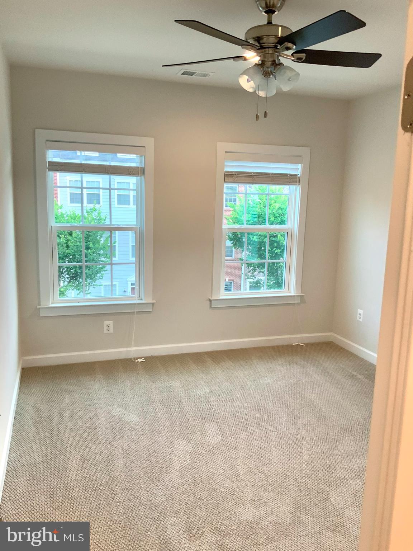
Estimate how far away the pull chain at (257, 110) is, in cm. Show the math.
Endpoints: (257, 89), (257, 121)
Physical span: about 18.3 cm
Span in the image = 121 - 89 = 32 px
Focal length: about 460 px
Distance from the camera = focal length * physical span / span in the image = 460 * 18.3 / 32 = 263.1 cm
